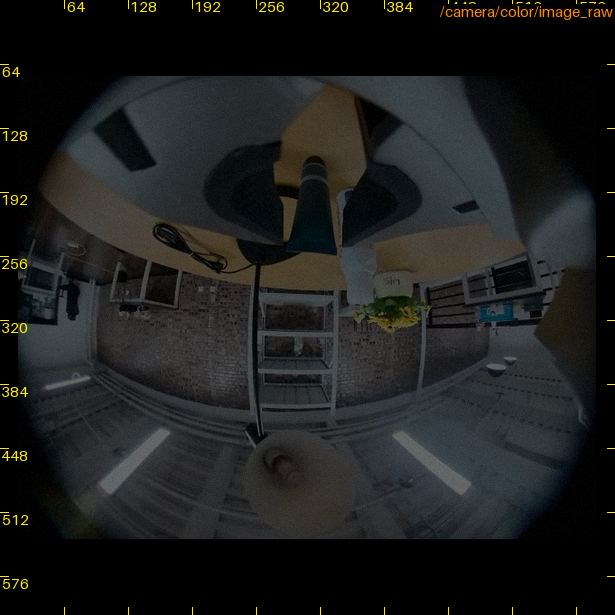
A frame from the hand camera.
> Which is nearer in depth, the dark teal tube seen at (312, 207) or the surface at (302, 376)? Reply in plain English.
The dark teal tube seen at (312, 207), it seems.
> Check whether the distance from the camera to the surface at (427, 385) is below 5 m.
Yes
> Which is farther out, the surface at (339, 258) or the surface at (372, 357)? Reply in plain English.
The farther one is the surface at (372, 357).
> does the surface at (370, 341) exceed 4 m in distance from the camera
No
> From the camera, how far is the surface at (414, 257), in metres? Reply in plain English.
It's about 0.28 m away.
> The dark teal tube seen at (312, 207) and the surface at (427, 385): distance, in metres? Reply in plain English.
Around 4.18 m.
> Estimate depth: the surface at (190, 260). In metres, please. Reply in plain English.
Depth: 0.29 m.
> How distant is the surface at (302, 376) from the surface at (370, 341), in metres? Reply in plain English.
roughly 1.37 m
